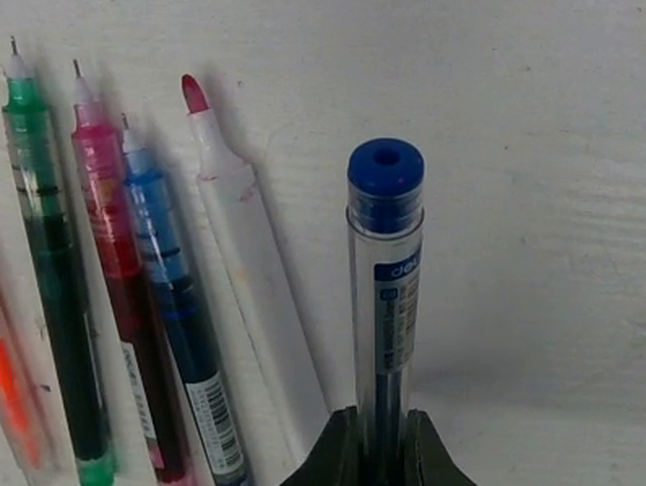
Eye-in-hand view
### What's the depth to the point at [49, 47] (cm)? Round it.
15 cm.

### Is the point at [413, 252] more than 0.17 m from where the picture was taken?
Nope.

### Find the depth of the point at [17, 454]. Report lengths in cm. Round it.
19 cm.

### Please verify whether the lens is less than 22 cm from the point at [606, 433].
Yep.

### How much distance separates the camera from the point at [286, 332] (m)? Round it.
0.15 m.

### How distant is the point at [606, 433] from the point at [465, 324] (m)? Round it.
0.05 m.

